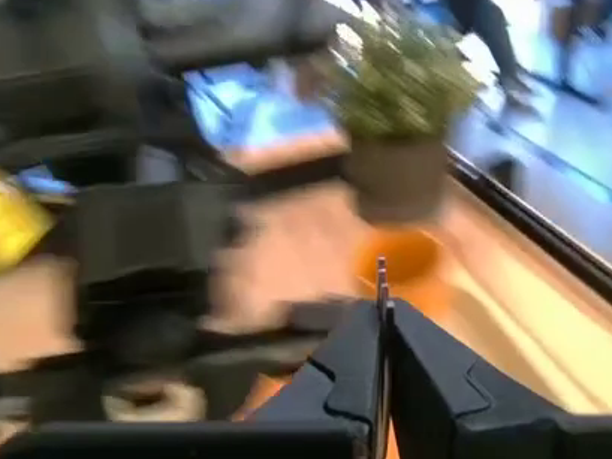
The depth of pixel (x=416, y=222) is twenty-three inches.
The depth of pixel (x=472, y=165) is twenty-six inches.
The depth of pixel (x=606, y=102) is one hundred fourteen inches.
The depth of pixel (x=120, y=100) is eight inches.
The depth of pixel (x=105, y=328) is seven inches.
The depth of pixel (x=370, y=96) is twenty inches.
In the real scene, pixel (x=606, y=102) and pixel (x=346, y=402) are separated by one hundred thirty-eight inches, point to point.
